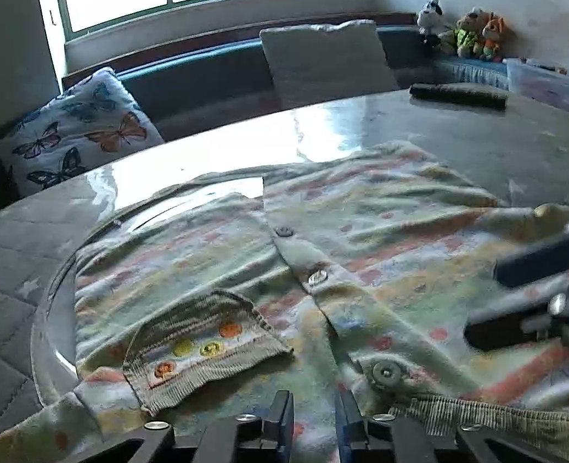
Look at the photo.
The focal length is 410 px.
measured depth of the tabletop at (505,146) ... 17 inches
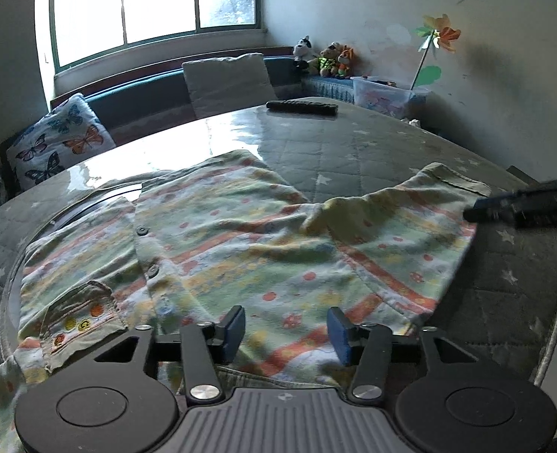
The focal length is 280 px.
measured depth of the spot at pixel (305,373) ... 5 inches
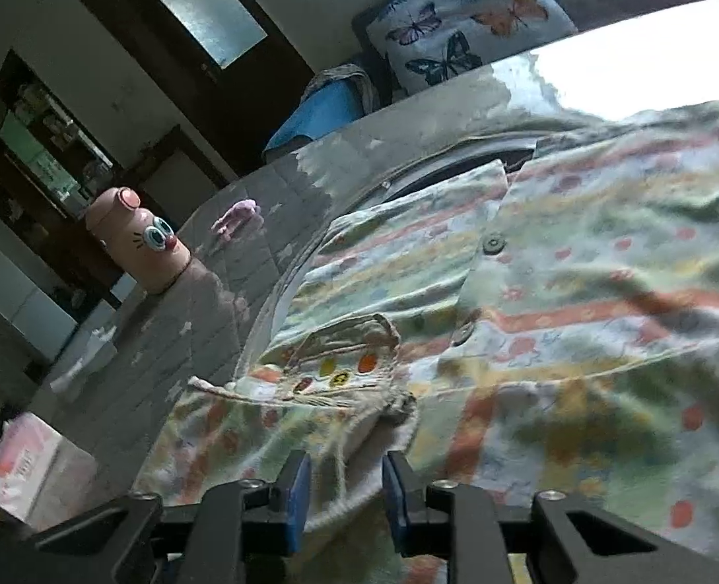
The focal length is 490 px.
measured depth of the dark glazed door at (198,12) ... 94 inches
